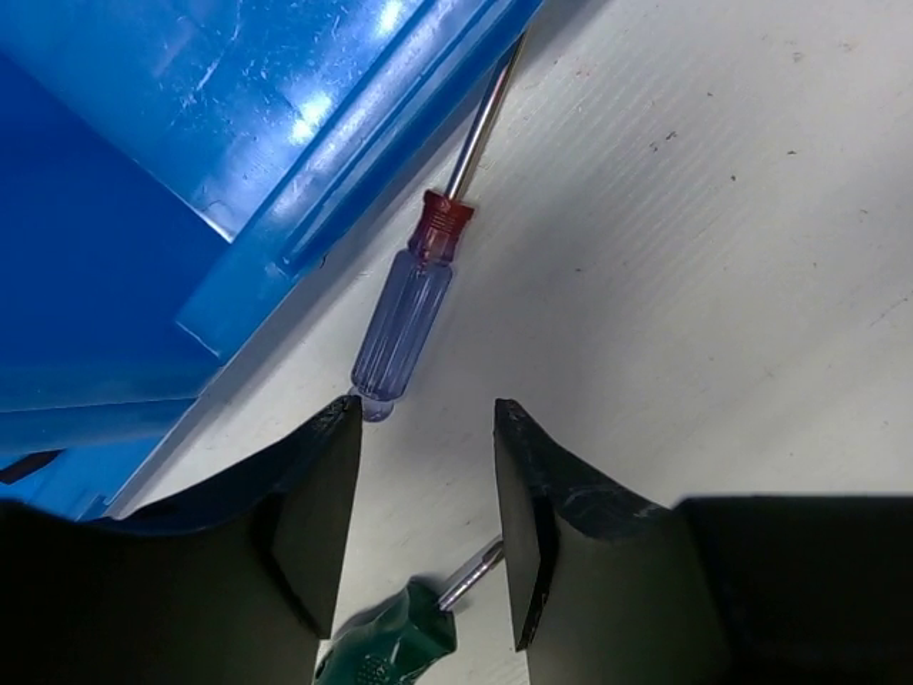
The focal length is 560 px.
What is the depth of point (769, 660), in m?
0.03
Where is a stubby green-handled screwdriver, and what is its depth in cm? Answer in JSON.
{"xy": [388, 650], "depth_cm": 20.0}
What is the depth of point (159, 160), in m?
0.16
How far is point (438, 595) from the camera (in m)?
0.22
